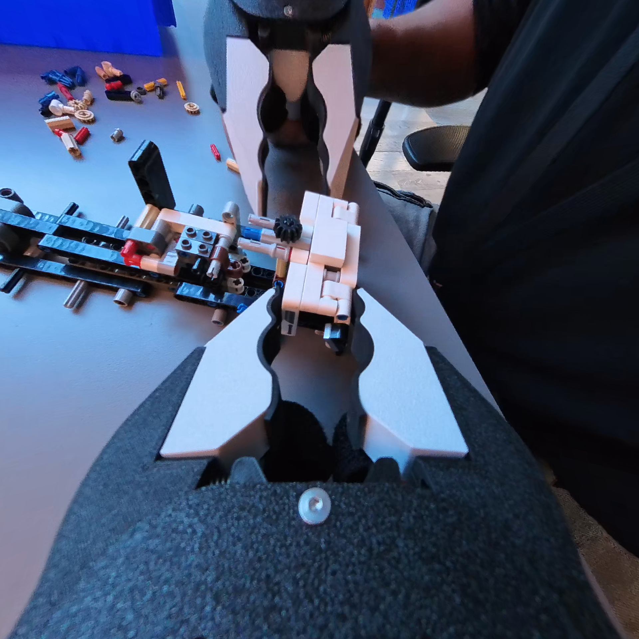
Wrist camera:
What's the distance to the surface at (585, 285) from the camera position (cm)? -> About 17.4 cm.
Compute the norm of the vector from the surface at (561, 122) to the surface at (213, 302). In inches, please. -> I'd say 9.9 in.
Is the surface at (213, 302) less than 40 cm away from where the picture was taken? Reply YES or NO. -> YES
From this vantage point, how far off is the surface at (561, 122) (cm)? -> It's 17.5 cm away.
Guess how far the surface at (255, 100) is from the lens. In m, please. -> 0.159 m from the camera.
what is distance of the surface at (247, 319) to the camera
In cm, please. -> Around 10.9 cm.
